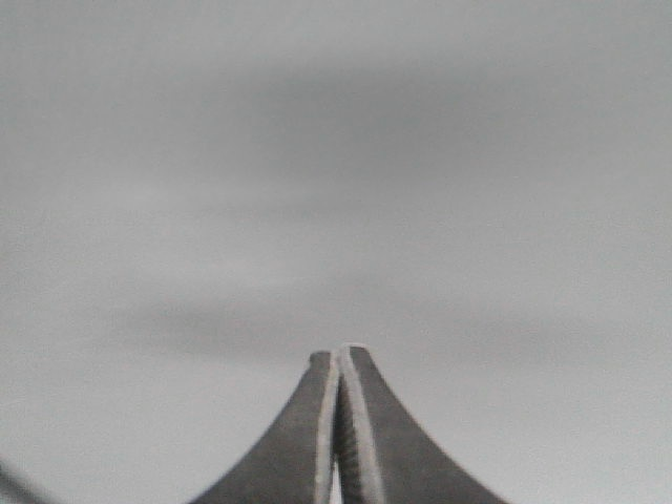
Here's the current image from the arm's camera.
Seen from the camera, pixel (x=354, y=436) lies at a depth of 0.083 m.
Of the two, pixel (x=381, y=398) and pixel (x=471, y=464), the one nearest the camera is pixel (x=381, y=398).
The depth of pixel (x=399, y=426) is 0.081 m.
Measured from the camera, pixel (x=353, y=438) is 0.084 m away.
